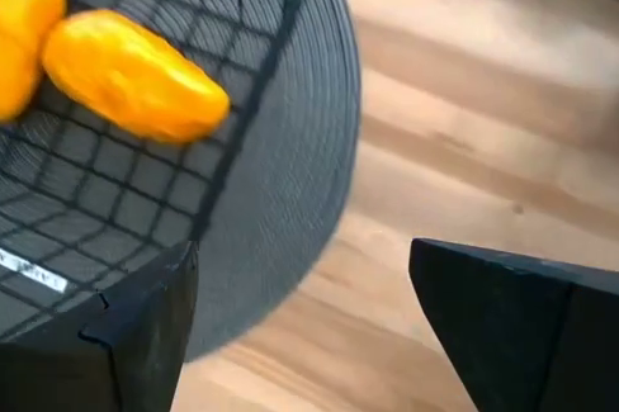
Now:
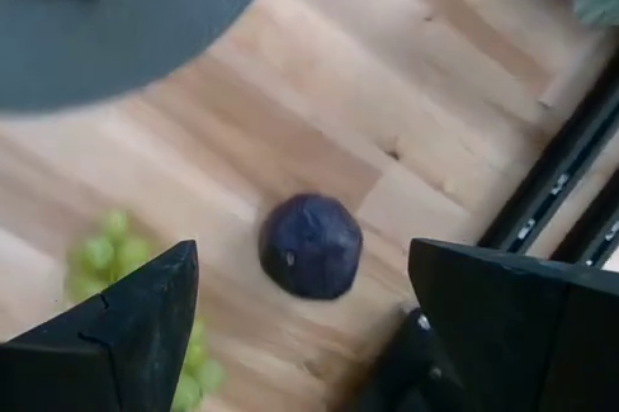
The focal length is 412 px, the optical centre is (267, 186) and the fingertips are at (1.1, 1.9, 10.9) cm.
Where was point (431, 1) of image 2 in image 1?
[516, 194]
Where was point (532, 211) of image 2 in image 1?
out of view
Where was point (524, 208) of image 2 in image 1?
out of view
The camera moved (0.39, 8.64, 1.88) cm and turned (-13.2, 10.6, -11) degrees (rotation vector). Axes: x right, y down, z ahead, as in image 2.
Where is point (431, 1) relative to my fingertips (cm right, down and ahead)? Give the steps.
Same point in image 1: (516, 194)
Lens distortion: small
Corrected for the turn = (516, 194) rotated by (13.2, -10.6, 11) degrees = (427, 139)
Disparity in y = 139 − 1 = 138 px
Pixels from centre = 139 − 186 = -47 px
Depth = (focal length × move down − pixels from centre × move ahead) ÷ disparity = (412 × 8.64 − (-47) × 1.88) ÷ 138 = (3559.68 − (-88.36)) ÷ 138 = 3648.04 ÷ 138 = 26.4 cm
Right of the camera ≈ 10.6 cm
Down from the camera ≈ -12.0 cm
From the fingertips = (right, down, depth) − fingertips = (10.6, -12.0, 26.4) − (1.1, 1.9, 10.9) = (9.5, -13.9, 15.5) cm
Between the fingers? no
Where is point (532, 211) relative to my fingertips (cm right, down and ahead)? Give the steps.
Same point in image 1: out of view, so can't triangulate
Depth ≈ 27.4 cm
Right of the camera = (x − centre x) × depth ÷ focal length = (532 − 267) × 27.4 ÷ 412 = 17.6 cm
Down from the camera = (y − centre y) × depth ÷ focal length = (211 − 186) × 27.4 ÷ 412 = 1.7 cm
From the fingertips = (right, down, depth) − fingertips = (17.6, 1.7, 27.4) − (1.1, 1.9, 10.9) = (16.5, -0.2, 16.5) cm
Between the fingers? no
